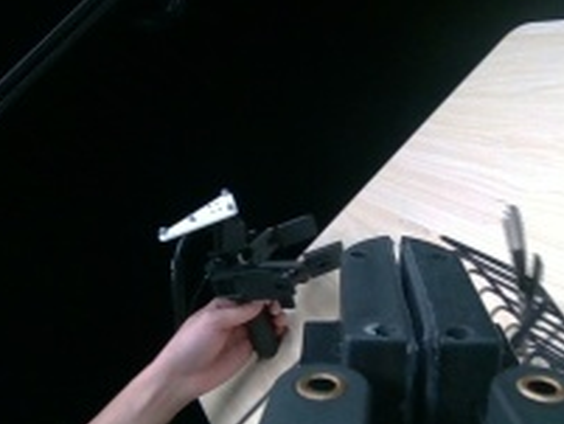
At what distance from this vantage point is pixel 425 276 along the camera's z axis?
9.2 centimetres

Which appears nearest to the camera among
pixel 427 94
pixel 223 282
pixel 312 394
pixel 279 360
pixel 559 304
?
pixel 312 394

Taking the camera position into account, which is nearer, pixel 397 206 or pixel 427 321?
pixel 427 321

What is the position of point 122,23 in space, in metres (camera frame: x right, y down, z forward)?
(-0.288, -0.342, 1.159)

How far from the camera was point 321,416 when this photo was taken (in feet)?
0.208

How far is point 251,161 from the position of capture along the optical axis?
1.314m

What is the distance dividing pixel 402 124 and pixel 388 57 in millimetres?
157

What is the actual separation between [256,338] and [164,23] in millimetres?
782

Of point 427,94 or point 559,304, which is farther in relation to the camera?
point 427,94

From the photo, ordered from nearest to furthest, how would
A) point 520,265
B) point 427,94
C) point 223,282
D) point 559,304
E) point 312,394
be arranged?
point 312,394 < point 520,265 < point 559,304 < point 223,282 < point 427,94

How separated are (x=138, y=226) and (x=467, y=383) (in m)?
1.235

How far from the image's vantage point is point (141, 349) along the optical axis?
1.335m

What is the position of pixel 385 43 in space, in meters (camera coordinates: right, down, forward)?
(0.234, -0.374, 1.362)

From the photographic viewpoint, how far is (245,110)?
128.5cm

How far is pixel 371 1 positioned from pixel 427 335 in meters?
1.348

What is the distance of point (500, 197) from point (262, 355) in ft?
0.919

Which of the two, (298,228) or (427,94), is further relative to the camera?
(427,94)

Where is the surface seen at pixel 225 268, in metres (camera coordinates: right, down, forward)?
(-0.050, 0.052, 0.569)

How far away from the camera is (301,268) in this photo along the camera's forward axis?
0.554 m

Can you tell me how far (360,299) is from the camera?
8.7 cm

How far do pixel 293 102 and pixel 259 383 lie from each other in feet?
2.688

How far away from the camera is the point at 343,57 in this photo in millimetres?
1333

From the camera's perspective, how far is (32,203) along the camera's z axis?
1184 millimetres
